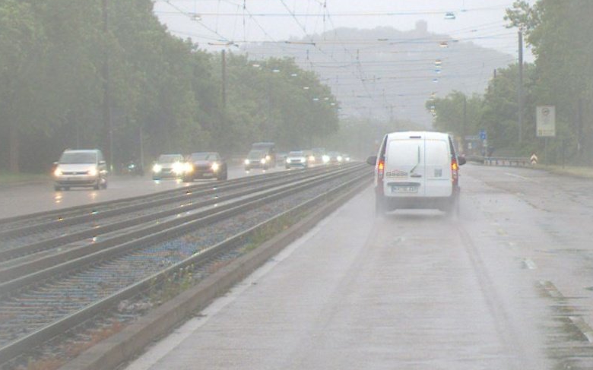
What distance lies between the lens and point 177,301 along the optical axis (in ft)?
77.3

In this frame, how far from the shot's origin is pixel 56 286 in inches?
1192

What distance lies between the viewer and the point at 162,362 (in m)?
18.3

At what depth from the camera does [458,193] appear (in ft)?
172

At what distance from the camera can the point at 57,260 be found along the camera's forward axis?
34632 millimetres

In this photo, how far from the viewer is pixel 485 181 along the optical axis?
52751mm

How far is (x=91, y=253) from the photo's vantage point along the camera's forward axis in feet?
125

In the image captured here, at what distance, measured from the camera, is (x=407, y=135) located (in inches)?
2066
